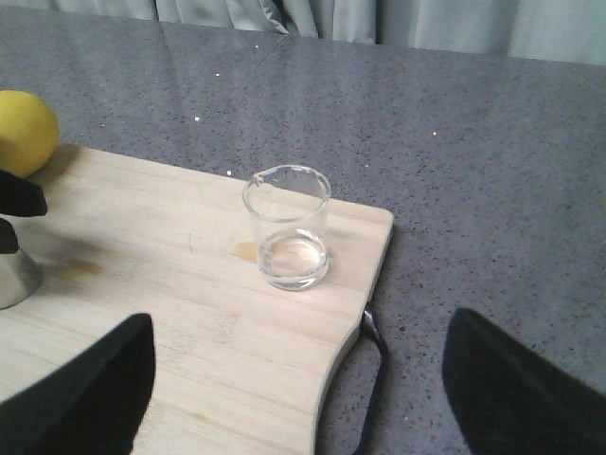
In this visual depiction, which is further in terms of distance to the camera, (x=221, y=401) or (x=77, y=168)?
(x=77, y=168)

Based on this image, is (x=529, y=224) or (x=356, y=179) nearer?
(x=529, y=224)

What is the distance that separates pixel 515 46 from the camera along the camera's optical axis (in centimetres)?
55.8

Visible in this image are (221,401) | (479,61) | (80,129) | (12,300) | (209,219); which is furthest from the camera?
(479,61)

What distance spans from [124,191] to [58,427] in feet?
1.012

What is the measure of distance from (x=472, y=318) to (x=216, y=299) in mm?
192

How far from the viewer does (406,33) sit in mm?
583

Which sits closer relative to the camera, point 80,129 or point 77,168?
point 77,168

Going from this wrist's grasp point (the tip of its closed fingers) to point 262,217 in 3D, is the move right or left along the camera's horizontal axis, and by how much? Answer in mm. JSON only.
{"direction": "left", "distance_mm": 24}

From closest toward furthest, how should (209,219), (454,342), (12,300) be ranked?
(454,342) → (12,300) → (209,219)

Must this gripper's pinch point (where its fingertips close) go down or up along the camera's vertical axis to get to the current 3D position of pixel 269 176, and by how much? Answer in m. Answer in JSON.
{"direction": "up", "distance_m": 0.055}

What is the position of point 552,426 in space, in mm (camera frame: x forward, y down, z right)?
(69, 31, 36)

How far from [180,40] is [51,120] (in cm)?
30.5

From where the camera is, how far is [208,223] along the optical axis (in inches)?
12.77

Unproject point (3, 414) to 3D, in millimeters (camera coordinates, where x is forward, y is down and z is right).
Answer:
(71, 30, -46)

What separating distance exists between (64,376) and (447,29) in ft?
1.879

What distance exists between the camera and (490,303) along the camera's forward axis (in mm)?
285

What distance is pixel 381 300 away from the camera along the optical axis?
0.290 m

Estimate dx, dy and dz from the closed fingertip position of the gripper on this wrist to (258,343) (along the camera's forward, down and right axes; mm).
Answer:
(132, 36, -26)

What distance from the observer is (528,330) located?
270mm

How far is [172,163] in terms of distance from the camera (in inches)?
16.19

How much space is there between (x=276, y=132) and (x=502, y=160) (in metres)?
0.204

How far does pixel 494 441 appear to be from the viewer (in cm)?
8.5

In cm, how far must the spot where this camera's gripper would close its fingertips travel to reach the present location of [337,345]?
13.6

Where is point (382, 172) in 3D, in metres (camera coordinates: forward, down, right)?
(0.391, -0.038, 0.064)

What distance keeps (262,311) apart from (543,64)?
45.4 centimetres

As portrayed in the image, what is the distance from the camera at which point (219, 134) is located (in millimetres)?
445
